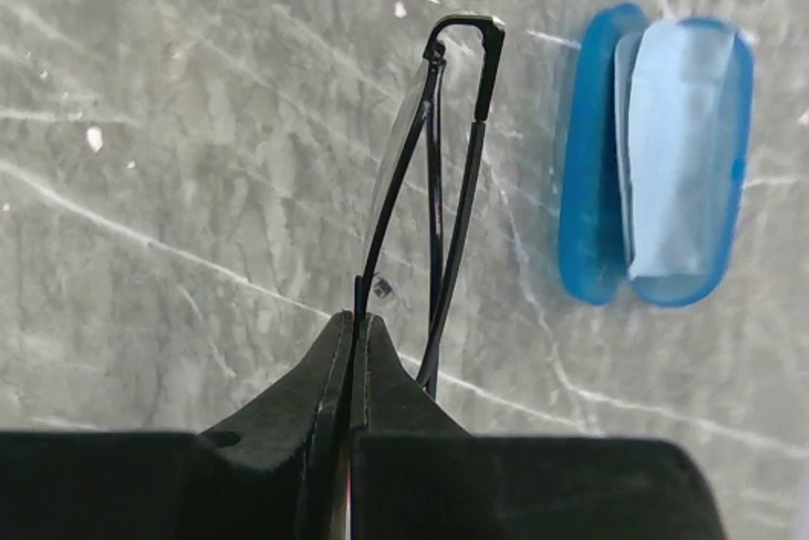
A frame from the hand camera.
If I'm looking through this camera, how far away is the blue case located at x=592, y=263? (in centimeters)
34.5
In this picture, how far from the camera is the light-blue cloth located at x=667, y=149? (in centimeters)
34.6
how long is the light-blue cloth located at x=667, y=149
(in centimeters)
14.5
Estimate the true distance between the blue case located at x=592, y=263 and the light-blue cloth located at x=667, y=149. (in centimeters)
8.0
